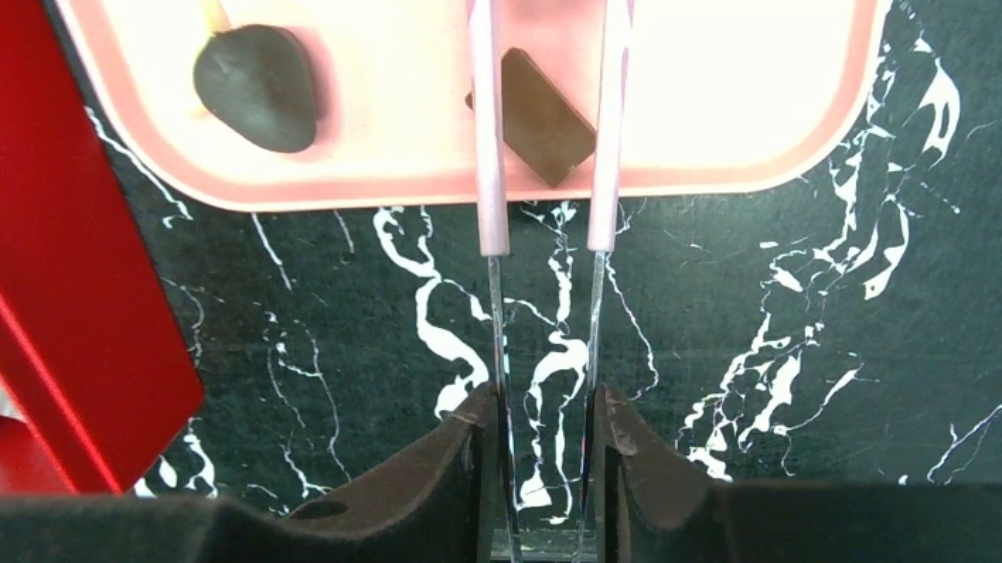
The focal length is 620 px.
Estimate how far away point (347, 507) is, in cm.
7.3
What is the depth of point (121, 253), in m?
0.203
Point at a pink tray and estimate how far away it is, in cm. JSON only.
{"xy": [755, 48], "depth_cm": 17.8}
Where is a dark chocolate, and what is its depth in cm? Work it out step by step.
Pixel: (254, 85)
Edge pixels: (201, 101), (311, 81)
Size in pixels = √((311 − 201)² + (101 − 81)²) = 112 px
Physical size ≈ 3.0 cm
Depth = focal length × physical size / size in pixels = 620 × 3.0 / 112 = 16.6 cm
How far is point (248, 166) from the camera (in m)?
0.195
